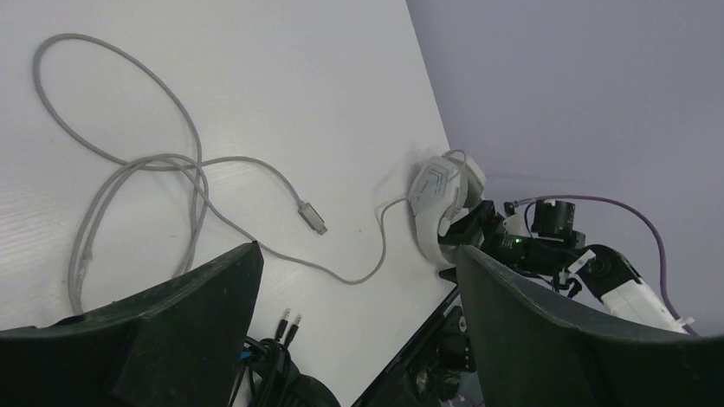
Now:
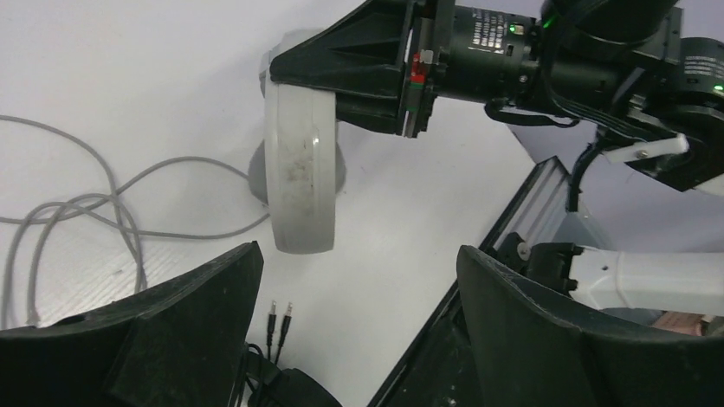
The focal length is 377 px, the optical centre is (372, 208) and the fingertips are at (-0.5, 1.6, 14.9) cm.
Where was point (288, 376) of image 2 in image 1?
[308, 378]
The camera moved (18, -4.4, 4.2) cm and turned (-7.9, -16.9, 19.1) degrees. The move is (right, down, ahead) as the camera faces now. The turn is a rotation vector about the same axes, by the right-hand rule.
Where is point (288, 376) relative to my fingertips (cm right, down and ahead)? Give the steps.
Same point in image 1: (308, 378)
Lens distortion: small
Corrected for the turn = (308, 378) rotated by (7.9, 16.9, -19.1) degrees = (467, 314)
Parallax in x = 467 - 288 = 179 px
Pixels from centre = 467 - 372 = 95 px
Depth = (focal length * move right - pixels from centre * move ahead) / parallax = (377 * 18 - 95 * 4.2) / 179 = (6786 - 399) / 179 = 6387 / 179 = 35.7 cm
Right of the camera = (x - centre x) * depth / focal length = (288 - 372) * 35.7 / 377 = -8.0 cm
Down from the camera = (y - centre y) * depth / focal length = (376 - 208) * 35.7 / 377 = 15.9 cm
Offset = (right, down, depth) - fingertips = (-8.0, 15.9, 35.7) - (-0.5, 1.6, 14.9) = (-7.5, 14.3, 20.8) cm
Between the fingers? no
